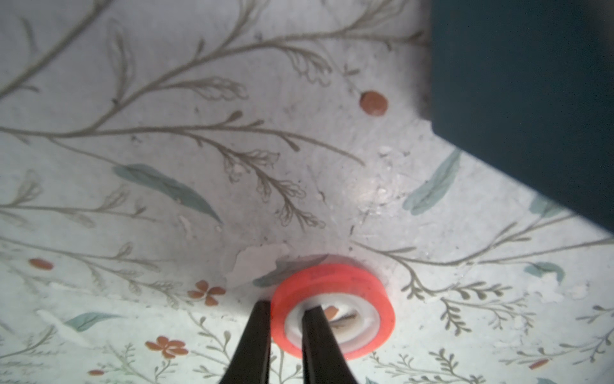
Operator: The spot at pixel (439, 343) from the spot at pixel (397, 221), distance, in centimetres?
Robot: roughly 7.8 cm
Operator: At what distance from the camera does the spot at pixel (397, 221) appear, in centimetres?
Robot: 7.2 cm from the camera.
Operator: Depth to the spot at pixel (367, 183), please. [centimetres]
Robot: 6.6 cm.
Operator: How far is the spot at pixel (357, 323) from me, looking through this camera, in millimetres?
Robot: I'd estimate 92 mm.
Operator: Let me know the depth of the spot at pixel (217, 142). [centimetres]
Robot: About 6.1 cm from the camera.
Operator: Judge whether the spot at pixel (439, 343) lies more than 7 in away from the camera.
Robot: No
